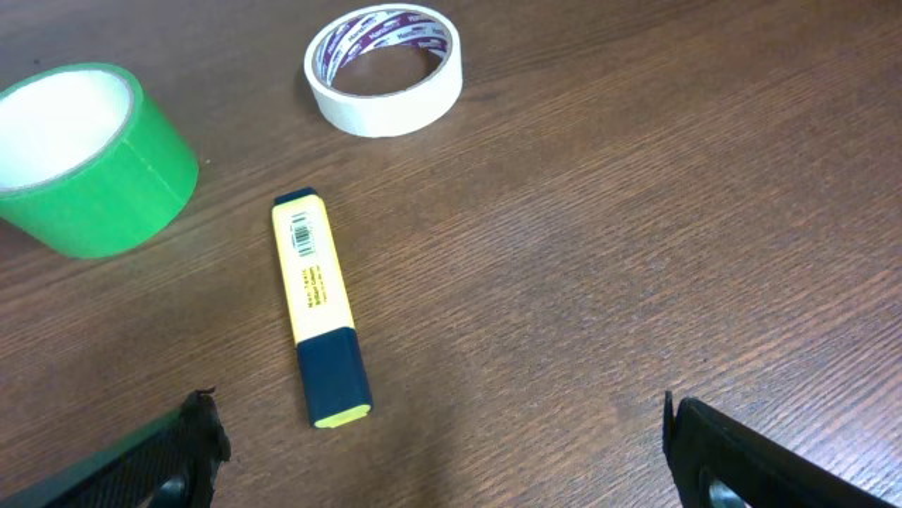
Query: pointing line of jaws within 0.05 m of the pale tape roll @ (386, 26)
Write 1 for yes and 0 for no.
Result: 0
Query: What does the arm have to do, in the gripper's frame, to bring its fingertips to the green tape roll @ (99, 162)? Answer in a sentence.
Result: Seen from the gripper's frame, the fingertips reach the green tape roll @ (99, 162) by moving 0.154 m to the left, 0.024 m up and 0.125 m forward.
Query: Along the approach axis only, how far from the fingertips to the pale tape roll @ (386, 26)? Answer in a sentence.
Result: To be level with the pale tape roll @ (386, 26), the gripper must still advance 0.251 m.
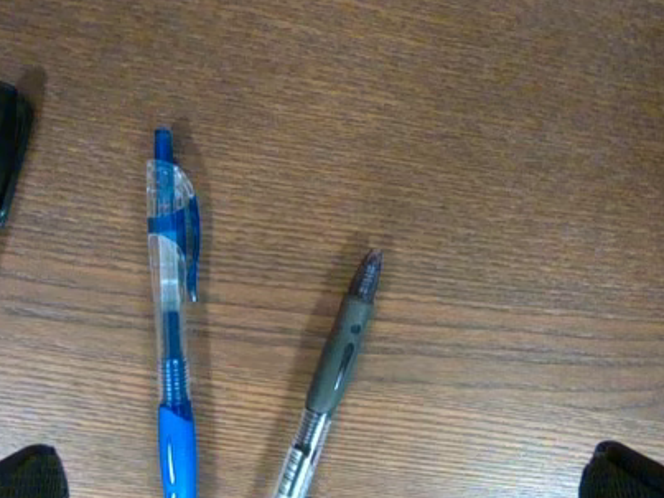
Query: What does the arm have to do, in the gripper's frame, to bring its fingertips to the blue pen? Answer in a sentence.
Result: Seen from the gripper's frame, the fingertips reach the blue pen by moving 0.050 m to the left, 0.022 m up and 0.092 m forward.
